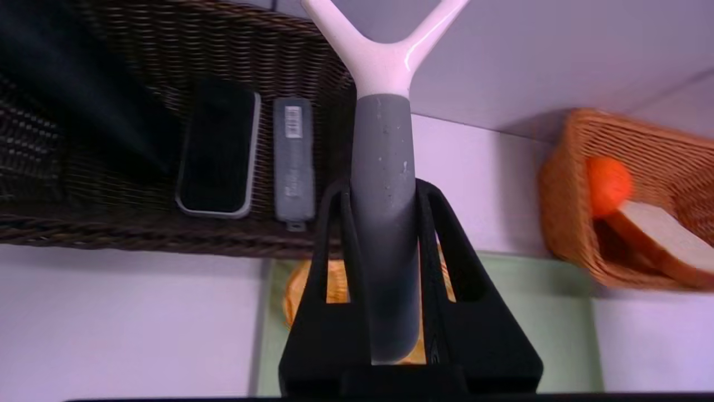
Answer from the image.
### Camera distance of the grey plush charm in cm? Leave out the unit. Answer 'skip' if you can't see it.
skip

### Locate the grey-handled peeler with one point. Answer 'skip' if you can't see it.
(x=382, y=128)

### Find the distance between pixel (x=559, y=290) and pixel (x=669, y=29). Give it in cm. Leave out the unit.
27.7

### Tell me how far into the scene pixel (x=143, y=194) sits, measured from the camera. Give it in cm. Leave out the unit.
32.9

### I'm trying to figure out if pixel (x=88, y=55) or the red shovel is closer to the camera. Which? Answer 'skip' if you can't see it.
skip

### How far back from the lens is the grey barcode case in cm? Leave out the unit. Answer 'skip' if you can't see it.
35.3

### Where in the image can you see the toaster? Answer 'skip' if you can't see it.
skip

